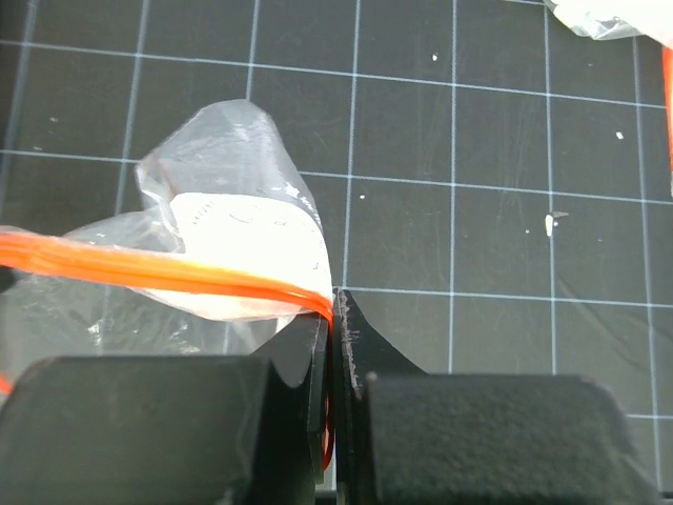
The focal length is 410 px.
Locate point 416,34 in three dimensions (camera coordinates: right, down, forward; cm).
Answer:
(8.3, -23.0, 43.3)

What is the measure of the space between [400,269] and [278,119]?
18.9cm

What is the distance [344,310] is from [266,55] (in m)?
0.373

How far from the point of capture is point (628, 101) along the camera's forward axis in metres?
0.446

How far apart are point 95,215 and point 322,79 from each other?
0.831 feet

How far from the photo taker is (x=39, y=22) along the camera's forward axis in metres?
0.395

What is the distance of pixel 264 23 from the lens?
1.370ft

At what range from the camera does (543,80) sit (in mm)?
439

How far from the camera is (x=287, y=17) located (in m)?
0.421

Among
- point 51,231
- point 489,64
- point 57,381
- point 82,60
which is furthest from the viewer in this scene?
point 489,64

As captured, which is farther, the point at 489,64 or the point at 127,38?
the point at 489,64

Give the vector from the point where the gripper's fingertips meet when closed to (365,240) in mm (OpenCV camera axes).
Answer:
(29, -29, 247)

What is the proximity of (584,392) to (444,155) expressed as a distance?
0.407 m

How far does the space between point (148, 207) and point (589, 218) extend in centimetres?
43.3

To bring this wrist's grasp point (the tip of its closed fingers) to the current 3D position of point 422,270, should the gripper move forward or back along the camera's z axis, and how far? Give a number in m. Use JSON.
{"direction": "forward", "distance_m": 0.248}

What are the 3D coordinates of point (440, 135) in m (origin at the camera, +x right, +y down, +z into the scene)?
(0.104, -0.119, 0.419)

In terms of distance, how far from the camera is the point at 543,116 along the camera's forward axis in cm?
43.3

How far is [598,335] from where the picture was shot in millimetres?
406

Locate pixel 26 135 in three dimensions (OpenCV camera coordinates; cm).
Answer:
(-29.0, -10.9, 37.9)

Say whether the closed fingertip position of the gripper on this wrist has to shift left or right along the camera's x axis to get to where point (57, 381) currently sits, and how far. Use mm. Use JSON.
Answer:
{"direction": "left", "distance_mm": 21}

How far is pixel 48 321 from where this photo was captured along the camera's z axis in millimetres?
358

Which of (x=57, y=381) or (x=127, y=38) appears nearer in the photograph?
(x=57, y=381)

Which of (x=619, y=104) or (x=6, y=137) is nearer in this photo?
(x=6, y=137)

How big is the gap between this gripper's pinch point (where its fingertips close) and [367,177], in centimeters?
27.4

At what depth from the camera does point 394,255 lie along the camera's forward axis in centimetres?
39.7

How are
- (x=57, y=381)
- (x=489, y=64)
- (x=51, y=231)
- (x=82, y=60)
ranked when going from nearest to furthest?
(x=57, y=381) → (x=51, y=231) → (x=82, y=60) → (x=489, y=64)
